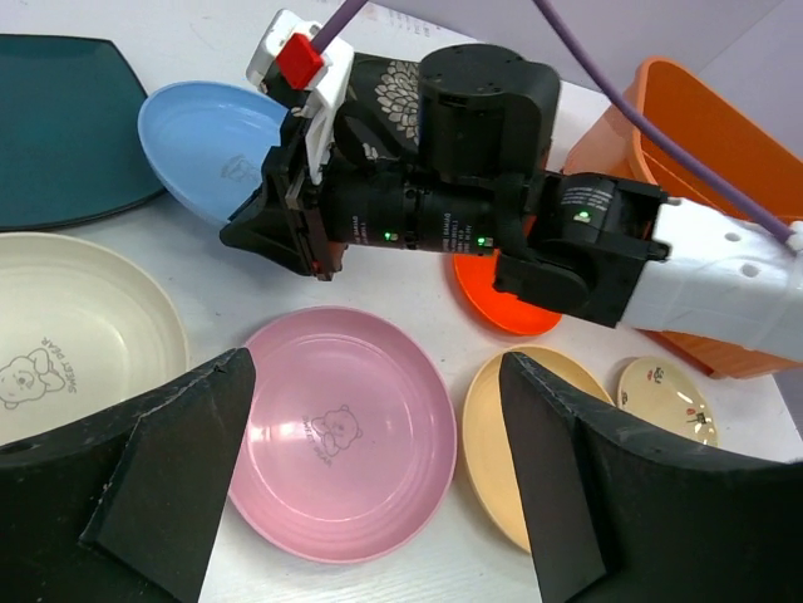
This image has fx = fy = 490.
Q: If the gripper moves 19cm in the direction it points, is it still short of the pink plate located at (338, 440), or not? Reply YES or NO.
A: NO
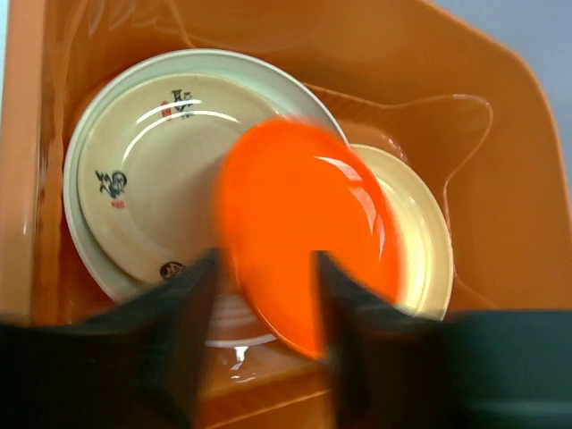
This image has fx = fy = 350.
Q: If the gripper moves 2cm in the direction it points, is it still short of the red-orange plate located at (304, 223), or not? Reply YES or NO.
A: YES
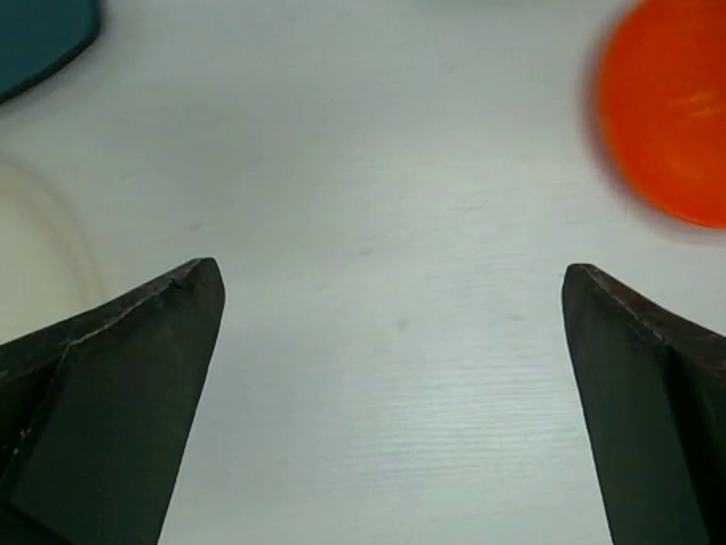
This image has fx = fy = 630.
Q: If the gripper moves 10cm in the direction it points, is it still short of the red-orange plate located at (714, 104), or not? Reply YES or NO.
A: YES
